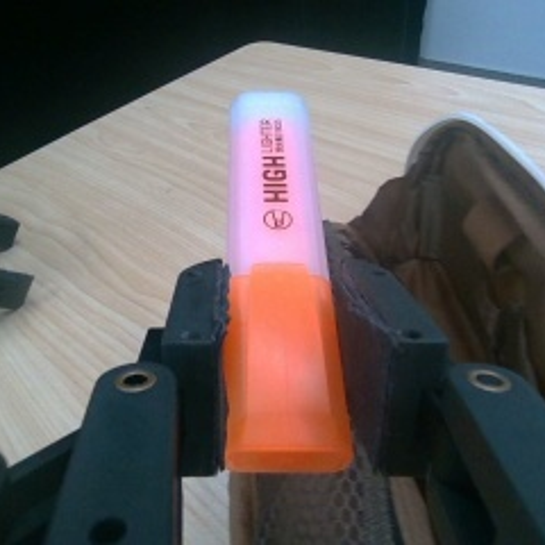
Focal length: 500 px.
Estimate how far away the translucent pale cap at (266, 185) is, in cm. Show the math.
True size ≈ 2.2 cm
Endpoints: (230, 185), (316, 185)
Size in the image = 316 − 230 = 86 px
Depth = focal length × true size / size in the image = 500 × 2.2 / 86 = 12.8 cm
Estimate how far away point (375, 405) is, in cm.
7.8
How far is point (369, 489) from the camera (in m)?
0.162
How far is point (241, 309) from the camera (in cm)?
9.4
